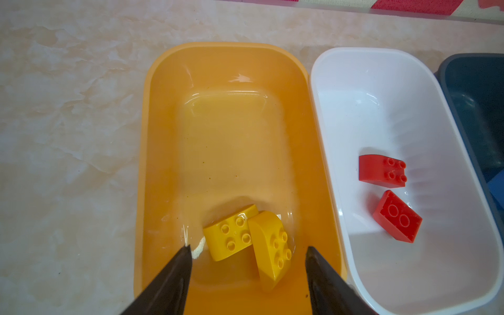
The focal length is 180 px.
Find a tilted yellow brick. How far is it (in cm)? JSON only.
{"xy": [272, 248], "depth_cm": 16.7}
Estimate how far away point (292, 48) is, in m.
0.276
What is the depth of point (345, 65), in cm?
21.4
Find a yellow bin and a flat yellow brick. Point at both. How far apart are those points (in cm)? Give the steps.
Yellow bin: pixel (159, 152), depth ~ 17.0 cm
Flat yellow brick: pixel (229, 236), depth ~ 17.8 cm
Offset across the image ~ 10.4 cm
Depth offset = 17.8 - 17.0 = 0.8 cm
Distance = sqrt(offset across the image**2 + depth offset**2) = sqrt(10.4**2 + 0.8**2) = 10.4 cm
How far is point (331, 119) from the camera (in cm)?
24.7
